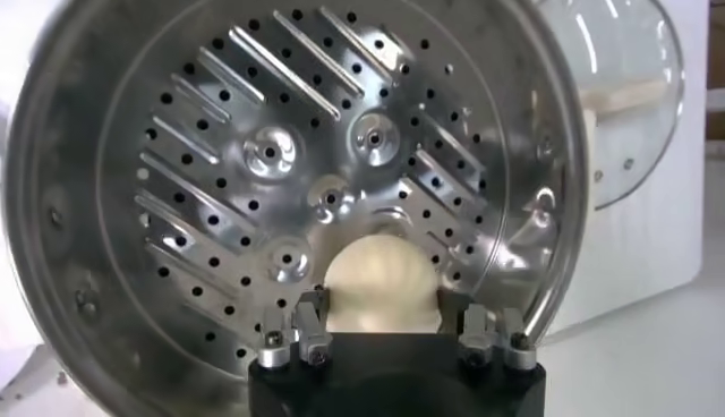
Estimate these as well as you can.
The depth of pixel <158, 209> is 9.1 inches.
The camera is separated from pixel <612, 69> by 18.6 inches.
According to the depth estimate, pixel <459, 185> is 11.2 inches from the camera.
